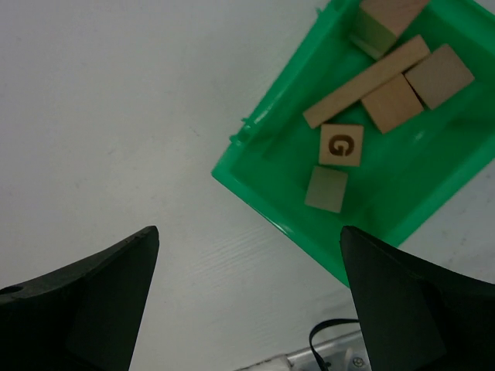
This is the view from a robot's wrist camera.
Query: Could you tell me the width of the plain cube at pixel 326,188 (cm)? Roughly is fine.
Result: 3 cm
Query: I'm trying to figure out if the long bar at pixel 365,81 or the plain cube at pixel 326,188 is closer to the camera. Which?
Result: the long bar
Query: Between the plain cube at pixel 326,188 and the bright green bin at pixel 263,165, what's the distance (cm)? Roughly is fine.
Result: 6 cm
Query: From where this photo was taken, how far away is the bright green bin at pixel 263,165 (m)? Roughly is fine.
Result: 0.26 m
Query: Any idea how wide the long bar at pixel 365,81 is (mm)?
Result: 15 mm
